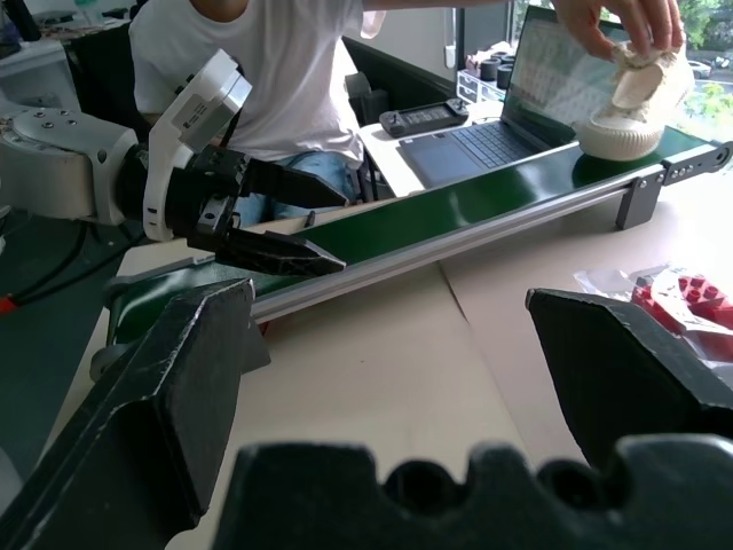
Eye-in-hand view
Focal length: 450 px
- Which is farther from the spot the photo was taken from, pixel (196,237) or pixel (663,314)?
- pixel (663,314)
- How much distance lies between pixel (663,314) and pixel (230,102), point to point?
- 33.7 centimetres
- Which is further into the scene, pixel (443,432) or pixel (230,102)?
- pixel (443,432)
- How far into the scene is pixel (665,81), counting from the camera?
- 42.2 centimetres
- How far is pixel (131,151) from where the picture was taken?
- 27.9 centimetres
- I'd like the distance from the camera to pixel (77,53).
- 109.7 centimetres
